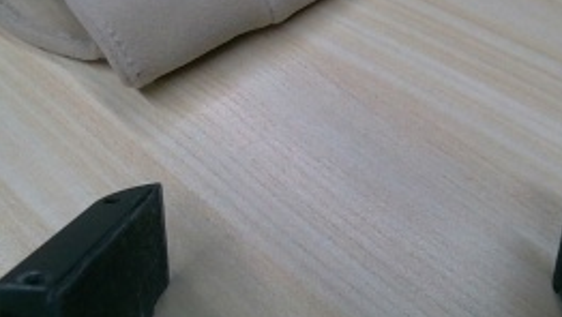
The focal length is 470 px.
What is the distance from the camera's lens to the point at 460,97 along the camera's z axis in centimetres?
12.6

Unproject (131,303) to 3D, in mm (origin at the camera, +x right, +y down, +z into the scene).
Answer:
(-24, 24, 77)

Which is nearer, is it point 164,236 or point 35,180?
point 164,236

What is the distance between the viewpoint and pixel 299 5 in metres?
0.140

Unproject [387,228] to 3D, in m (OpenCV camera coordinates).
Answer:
(0.025, 0.017, 0.108)

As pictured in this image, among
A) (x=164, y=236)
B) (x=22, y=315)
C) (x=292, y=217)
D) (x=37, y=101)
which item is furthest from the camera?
(x=37, y=101)

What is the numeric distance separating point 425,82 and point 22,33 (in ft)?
0.388

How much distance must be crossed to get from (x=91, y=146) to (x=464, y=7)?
0.380ft

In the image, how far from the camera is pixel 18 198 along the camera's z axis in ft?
0.389

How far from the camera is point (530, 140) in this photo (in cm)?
11.8

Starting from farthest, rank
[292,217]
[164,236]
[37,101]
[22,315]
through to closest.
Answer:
[37,101]
[292,217]
[164,236]
[22,315]

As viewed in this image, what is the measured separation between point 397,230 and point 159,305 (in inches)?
2.22

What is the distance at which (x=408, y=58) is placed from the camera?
13.3 centimetres

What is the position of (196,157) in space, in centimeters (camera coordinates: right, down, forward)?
(-2.1, 0.0, 12.1)

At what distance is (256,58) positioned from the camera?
0.136 metres

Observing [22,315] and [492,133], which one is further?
[492,133]

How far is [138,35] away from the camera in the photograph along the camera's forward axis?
12.1 cm

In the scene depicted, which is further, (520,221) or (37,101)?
(37,101)

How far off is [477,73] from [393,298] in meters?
0.069

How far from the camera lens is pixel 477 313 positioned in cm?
9.7

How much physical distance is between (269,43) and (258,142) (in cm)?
3.4

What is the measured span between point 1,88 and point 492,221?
136 millimetres

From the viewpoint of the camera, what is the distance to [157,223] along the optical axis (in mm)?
87
